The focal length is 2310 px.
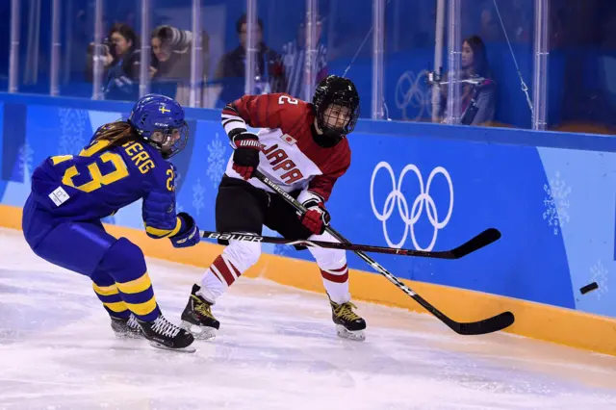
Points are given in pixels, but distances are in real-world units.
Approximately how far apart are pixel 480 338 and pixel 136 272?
5.96 ft

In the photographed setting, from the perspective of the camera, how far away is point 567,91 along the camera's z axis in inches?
364

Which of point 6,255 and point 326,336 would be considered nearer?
point 326,336

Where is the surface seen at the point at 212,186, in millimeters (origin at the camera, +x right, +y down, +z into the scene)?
(-507, -99, 12219)

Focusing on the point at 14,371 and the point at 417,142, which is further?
the point at 417,142

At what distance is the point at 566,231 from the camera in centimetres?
872

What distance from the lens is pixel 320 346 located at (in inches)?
329

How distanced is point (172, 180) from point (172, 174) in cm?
2

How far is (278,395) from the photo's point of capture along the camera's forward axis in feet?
22.3

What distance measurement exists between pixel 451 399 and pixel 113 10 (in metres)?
7.85

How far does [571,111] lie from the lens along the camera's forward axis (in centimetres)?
915

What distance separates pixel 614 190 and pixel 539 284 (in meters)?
0.68

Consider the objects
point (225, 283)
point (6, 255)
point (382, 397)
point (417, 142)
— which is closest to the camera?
point (382, 397)

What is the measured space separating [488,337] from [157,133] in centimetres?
187

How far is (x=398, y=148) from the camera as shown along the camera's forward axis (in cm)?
1030

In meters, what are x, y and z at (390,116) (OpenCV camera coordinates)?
(0.39, -0.41, 10.84)

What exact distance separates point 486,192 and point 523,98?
461mm

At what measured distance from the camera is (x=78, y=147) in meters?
13.9

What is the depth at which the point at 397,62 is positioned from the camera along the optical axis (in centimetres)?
1090

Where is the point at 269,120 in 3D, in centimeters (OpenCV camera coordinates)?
(-14, -31, 855)

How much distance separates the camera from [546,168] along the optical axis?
29.3 ft

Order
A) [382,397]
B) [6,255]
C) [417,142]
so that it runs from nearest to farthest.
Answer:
[382,397] → [417,142] → [6,255]

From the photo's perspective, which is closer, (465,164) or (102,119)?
(465,164)
